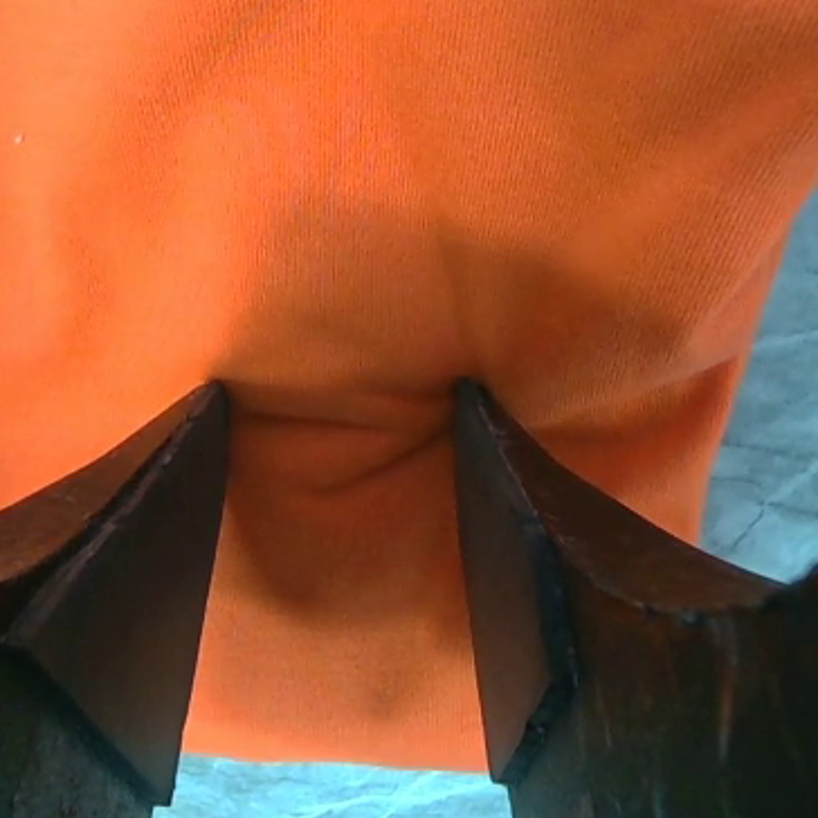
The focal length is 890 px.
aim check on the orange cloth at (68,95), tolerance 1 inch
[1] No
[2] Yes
[1] No
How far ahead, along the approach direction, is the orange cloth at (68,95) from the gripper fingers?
2.0 centimetres
